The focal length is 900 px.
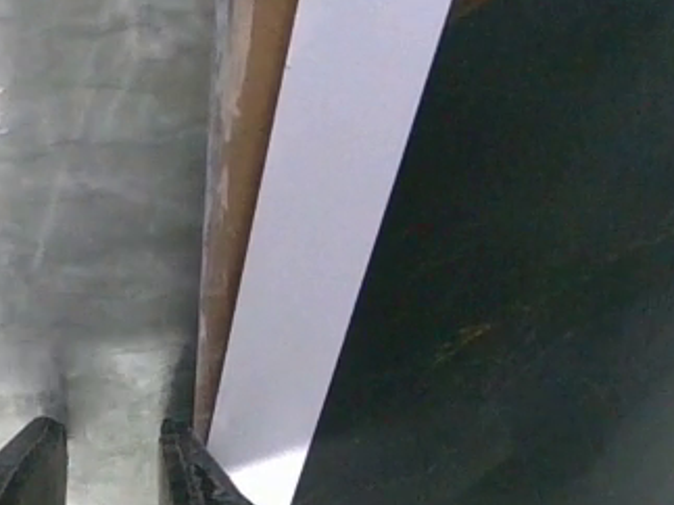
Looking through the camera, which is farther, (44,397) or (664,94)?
(44,397)

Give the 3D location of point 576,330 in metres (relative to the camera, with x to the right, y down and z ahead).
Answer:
(0.034, 0.012, 0.140)

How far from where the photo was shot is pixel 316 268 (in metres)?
0.127

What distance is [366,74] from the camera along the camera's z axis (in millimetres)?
111

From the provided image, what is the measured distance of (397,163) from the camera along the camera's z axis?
11.9 centimetres

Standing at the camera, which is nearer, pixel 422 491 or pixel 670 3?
pixel 670 3

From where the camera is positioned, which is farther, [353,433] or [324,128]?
[353,433]

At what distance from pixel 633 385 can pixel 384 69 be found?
68 millimetres

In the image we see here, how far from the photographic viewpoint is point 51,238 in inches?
4.80

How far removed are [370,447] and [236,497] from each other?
5.0cm

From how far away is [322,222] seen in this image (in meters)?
0.123

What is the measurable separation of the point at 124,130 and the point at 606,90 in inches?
2.30

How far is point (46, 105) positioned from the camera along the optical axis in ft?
0.362

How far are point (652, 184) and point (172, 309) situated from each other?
0.216 ft

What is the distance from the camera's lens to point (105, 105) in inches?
4.40

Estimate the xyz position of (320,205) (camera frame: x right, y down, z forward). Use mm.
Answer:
(-3, -6, 121)

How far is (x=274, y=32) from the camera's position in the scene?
0.106m

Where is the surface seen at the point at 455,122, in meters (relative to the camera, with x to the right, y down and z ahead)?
(0.014, -0.016, 0.117)

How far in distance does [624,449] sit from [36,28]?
4.47 inches

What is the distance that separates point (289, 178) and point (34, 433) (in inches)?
2.07

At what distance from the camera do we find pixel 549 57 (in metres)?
0.113
